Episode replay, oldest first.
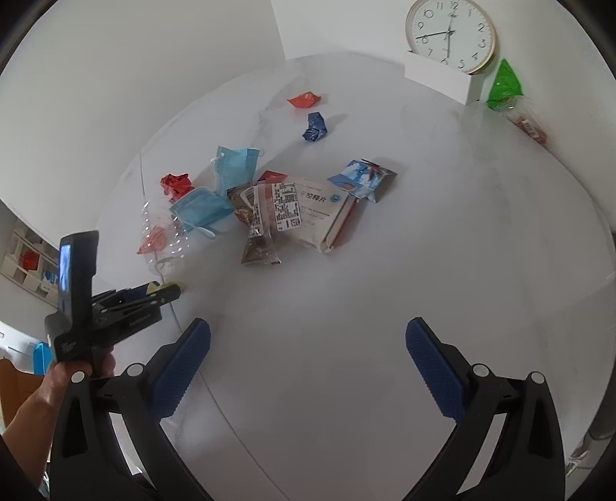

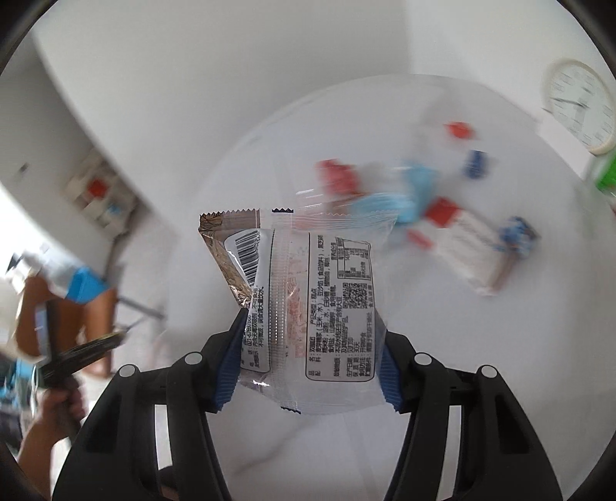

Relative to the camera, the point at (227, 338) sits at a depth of 8.6 cm.
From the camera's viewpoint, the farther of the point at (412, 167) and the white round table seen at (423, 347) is the point at (412, 167).
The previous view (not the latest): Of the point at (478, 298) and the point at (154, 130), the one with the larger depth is the point at (154, 130).
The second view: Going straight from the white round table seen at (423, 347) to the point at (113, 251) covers 256.8 cm.
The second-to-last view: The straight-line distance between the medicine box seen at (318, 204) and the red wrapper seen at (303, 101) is 28.6 cm.
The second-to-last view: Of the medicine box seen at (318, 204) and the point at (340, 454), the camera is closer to the point at (340, 454).
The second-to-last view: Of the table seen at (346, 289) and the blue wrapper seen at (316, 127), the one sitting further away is the blue wrapper.
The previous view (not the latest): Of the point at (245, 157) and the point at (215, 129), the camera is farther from the point at (215, 129).
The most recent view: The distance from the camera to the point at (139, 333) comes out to 122.1 cm.
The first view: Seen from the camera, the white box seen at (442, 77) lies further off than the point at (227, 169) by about 9.3 cm.
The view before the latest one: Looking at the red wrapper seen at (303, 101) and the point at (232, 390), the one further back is the red wrapper seen at (303, 101).
